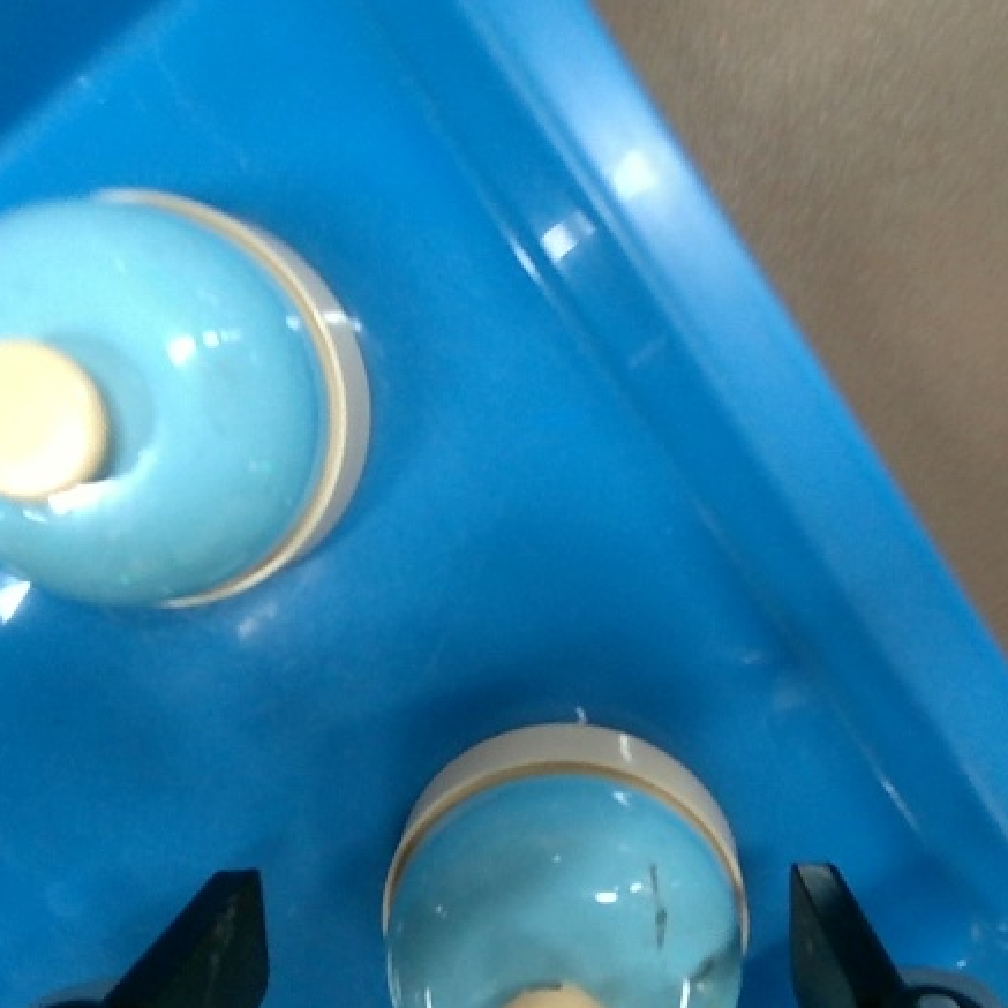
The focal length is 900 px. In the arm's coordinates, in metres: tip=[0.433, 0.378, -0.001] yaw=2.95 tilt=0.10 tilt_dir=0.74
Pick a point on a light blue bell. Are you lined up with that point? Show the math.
Light blue bell: pixel (566, 912)
Going straight down, the gripper lands at: (527, 882)
Error right in the image ≈ 0.009 m
Error up in the image ≈ 0.014 m (measured parallel to the ground, though from here the point appears below the landing spot)
Image right, in the arm's axes = (cos(yaw), sin(yaw)) = (cos(2.95), sin(2.95)) = (-0.982, 0.190)
Image up, in the arm's axes = (-sin(yaw), cos(yaw)) = (-0.190, -0.982)
Move = error right · image right + error up · image up = 0.009 · (-0.982, 0.190) + 0.014 · (-0.190, -0.982) = (-0.011, -0.012) m
Goal = tip + move = (0.433, 0.378) + (-0.011, -0.012) = (0.422, 0.366) m
Distance to move = √((-0.011)² + (-0.012)²) = 0.016 m
Lined up (within 0.02 m)? 0.016 < 0.02, so yes
